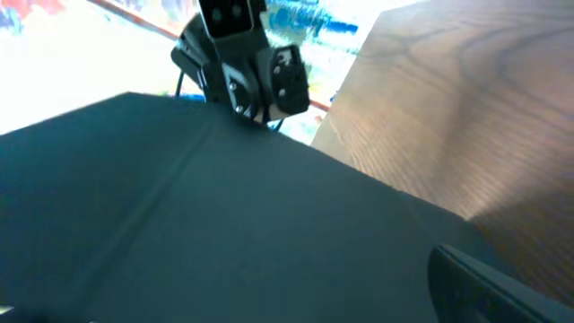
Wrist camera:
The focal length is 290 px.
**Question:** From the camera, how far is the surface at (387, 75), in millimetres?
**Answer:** It's roughly 630 millimetres from the lens.

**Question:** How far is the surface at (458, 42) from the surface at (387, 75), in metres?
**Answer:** My estimate is 0.205 metres.

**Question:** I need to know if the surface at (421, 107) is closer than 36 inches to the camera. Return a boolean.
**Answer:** true

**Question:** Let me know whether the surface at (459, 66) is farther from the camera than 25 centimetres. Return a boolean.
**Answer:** true

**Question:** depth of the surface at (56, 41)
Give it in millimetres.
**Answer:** Around 1119 millimetres.

